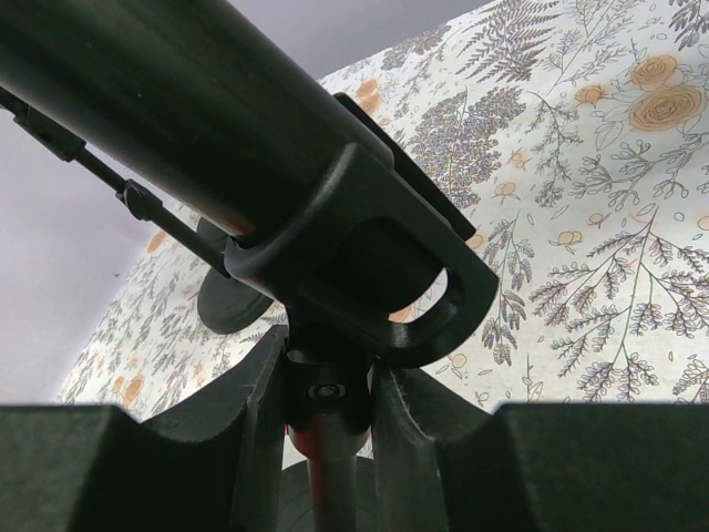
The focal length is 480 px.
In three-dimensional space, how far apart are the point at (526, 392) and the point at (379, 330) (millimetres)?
about 186 millimetres
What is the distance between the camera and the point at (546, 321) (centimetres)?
about 26.8 centimetres
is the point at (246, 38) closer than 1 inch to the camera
no
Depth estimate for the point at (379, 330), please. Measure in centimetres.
about 9.5 centimetres
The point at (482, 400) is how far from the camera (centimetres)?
about 26.3 centimetres
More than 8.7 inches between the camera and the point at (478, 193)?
yes
